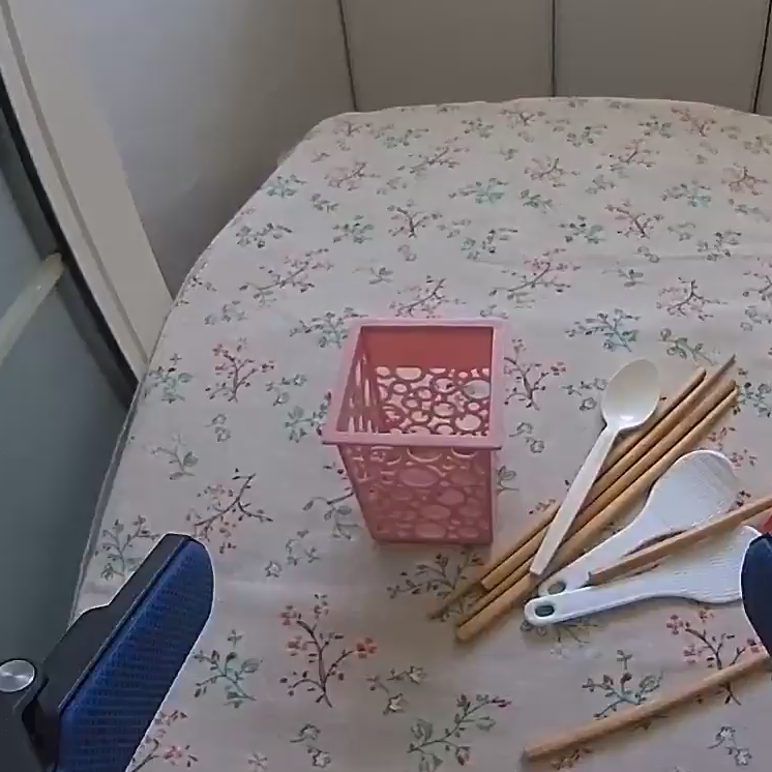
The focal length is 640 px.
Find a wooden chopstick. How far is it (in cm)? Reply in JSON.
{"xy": [622, 717], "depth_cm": 26.6}
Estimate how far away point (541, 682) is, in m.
0.285
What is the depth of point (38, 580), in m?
0.315
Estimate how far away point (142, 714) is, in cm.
7.4
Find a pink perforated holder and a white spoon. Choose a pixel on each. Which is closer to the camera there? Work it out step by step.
Pink perforated holder: pixel (438, 470), depth ≈ 28.9 cm
White spoon: pixel (633, 391), depth ≈ 39.9 cm
Depths: 28.9 < 39.9
Closer to the camera: pink perforated holder
